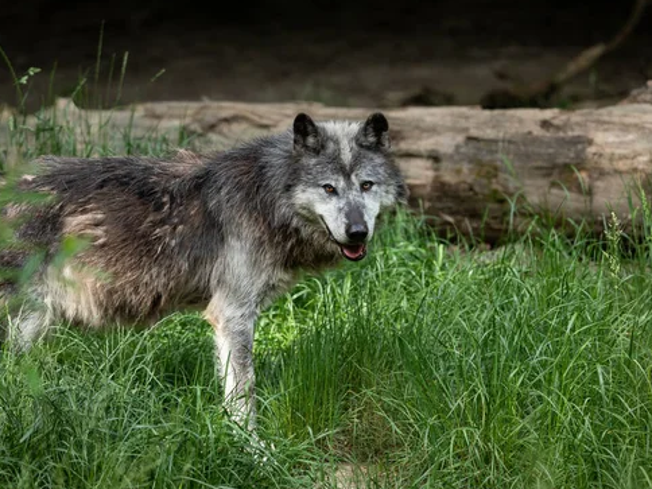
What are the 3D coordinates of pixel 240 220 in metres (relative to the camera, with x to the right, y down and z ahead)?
(-0.42, -0.12, 10.50)

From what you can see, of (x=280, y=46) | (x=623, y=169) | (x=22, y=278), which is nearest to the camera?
(x=22, y=278)

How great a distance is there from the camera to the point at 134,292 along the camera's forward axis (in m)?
10.5

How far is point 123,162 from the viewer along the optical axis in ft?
36.1

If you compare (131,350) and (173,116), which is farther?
(173,116)

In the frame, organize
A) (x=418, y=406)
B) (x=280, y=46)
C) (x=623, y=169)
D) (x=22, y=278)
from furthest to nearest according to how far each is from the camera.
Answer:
(x=280, y=46)
(x=623, y=169)
(x=418, y=406)
(x=22, y=278)

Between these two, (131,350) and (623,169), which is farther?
(623,169)

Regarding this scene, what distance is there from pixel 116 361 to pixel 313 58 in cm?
1434

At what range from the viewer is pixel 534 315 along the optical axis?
10.4 m

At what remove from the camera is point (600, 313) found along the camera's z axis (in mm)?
10424

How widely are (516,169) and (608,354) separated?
416 centimetres

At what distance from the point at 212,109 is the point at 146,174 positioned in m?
4.19

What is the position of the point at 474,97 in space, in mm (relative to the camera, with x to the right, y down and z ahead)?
(1553, -1532, 22121)

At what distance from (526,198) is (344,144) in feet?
11.6

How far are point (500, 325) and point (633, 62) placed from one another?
1465cm

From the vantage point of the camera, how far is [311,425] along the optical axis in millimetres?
9654

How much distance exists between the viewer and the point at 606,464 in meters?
8.44

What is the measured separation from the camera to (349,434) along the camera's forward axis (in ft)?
32.0

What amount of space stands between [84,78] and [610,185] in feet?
11.1

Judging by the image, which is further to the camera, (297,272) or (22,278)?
(297,272)

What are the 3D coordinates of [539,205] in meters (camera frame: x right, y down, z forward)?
(1.37, -0.25, 13.65)

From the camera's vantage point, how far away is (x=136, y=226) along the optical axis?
10567 millimetres

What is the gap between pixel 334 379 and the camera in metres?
9.80
